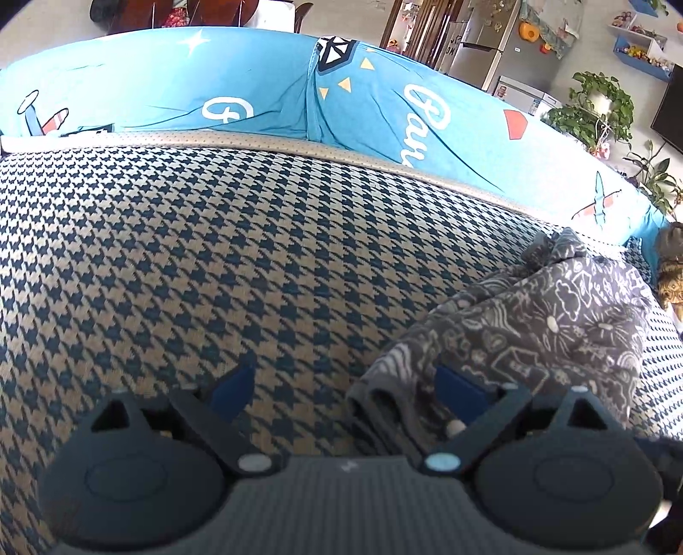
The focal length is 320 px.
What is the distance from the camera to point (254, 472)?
56mm

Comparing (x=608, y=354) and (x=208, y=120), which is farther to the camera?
(x=208, y=120)

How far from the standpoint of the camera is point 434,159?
45.3 centimetres

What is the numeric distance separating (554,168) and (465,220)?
301 millimetres

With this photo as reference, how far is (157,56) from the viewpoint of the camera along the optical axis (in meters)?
0.299

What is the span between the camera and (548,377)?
180 mm

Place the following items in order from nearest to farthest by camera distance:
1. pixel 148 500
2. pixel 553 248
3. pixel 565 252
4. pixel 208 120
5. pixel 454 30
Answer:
pixel 148 500 → pixel 565 252 → pixel 553 248 → pixel 208 120 → pixel 454 30

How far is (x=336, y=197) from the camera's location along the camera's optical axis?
339 millimetres

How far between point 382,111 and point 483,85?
2.036 meters

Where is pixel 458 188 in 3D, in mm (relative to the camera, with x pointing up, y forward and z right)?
(164, 452, 170)

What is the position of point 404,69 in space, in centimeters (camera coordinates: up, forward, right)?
(33.2, 37.9, 8.3)

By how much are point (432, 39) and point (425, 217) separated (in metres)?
4.421

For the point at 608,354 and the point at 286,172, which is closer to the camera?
the point at 608,354

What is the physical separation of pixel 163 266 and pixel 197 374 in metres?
0.101

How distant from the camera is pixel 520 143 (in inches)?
17.88

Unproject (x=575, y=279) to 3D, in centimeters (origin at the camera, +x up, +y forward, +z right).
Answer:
(1.6, 27.7, 24.2)

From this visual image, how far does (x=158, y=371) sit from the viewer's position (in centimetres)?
16.6

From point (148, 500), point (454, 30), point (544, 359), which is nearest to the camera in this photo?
point (148, 500)

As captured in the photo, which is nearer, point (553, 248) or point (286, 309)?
point (286, 309)

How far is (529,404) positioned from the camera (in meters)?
0.079

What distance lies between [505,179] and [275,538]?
581mm

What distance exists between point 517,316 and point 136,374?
10.91 inches

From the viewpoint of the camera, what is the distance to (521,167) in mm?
477
